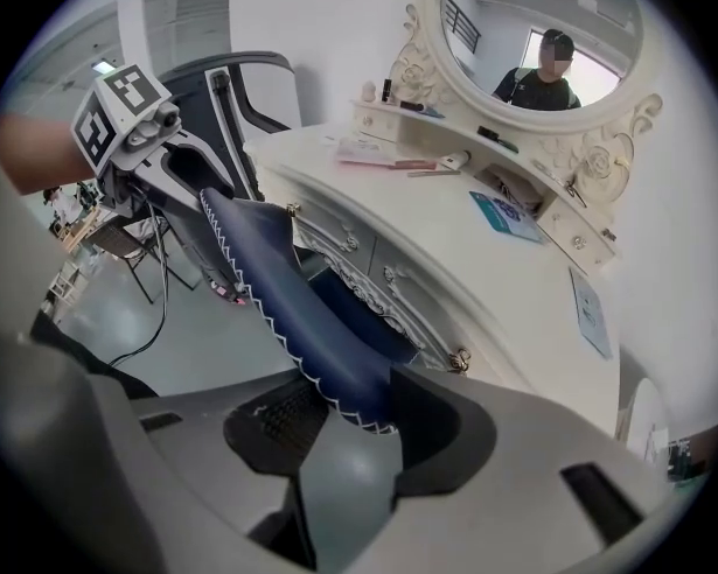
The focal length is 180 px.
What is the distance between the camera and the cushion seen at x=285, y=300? 9.8 cm.
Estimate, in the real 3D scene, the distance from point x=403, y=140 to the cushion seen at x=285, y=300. 50.8 cm.
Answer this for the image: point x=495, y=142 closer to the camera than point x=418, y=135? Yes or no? Yes.
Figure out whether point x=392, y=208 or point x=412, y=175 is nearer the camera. Point x=392, y=208.
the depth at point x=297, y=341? 9.1 cm.
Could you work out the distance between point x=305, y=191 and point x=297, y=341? 28.8 cm.
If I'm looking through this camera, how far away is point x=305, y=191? 28.6 cm.
